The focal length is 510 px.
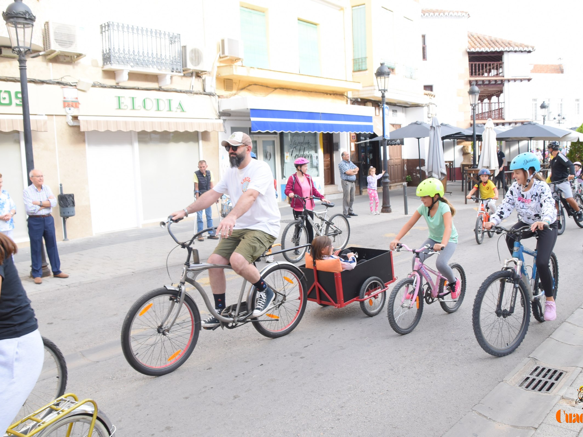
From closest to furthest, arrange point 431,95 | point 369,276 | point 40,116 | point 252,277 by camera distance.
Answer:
1. point 252,277
2. point 369,276
3. point 40,116
4. point 431,95

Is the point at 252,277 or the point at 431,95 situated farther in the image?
the point at 431,95

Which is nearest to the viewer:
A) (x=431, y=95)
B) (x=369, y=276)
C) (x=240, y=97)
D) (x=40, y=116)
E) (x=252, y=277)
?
(x=252, y=277)

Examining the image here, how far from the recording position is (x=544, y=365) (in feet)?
14.1

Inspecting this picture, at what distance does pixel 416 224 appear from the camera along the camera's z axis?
523 inches

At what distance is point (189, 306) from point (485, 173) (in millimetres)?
8263

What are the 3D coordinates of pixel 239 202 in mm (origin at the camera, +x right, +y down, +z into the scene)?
(-448, -139, 4471)

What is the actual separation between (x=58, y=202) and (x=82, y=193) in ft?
2.66

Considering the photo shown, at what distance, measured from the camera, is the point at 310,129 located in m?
17.5

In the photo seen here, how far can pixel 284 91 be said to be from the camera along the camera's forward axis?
18.0 meters

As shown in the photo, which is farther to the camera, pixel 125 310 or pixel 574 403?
pixel 125 310

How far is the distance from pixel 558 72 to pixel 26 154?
6052cm

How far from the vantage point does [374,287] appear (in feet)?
18.7

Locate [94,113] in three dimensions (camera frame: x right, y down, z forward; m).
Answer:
(-4.78, -2.55, 12.58)

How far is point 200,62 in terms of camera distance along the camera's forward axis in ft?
47.9

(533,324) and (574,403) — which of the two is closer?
(574,403)

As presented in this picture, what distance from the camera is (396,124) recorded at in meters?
24.9

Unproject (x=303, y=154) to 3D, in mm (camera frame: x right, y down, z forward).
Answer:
(443, -2387, 19214)

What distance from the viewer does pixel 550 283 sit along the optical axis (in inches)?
199

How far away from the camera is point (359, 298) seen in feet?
18.0

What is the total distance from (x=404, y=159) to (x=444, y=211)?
21729mm

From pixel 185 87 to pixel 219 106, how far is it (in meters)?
1.27

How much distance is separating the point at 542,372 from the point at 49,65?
1176cm
